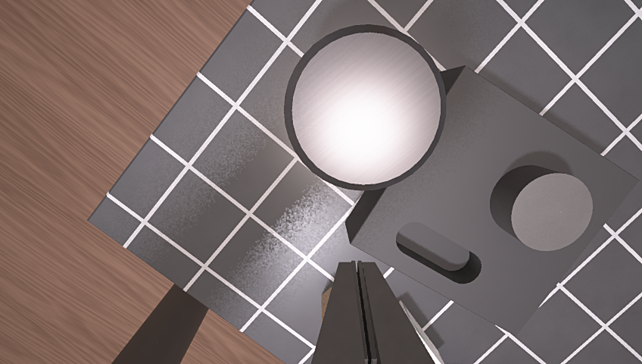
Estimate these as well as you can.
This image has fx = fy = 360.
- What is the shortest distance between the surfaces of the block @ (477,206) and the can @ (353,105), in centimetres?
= 0.8
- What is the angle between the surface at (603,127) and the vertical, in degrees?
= 90
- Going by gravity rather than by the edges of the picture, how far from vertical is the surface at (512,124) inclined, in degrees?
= 90
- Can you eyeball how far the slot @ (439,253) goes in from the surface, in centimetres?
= 2.0
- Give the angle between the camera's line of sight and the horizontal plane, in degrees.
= 77
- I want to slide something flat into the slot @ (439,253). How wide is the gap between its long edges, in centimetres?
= 2.4
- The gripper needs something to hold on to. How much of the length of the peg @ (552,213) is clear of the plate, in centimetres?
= 2.7
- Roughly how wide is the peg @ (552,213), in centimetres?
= 4.8
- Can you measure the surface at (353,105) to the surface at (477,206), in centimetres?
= 12.9
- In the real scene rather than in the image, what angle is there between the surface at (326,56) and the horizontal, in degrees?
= 0
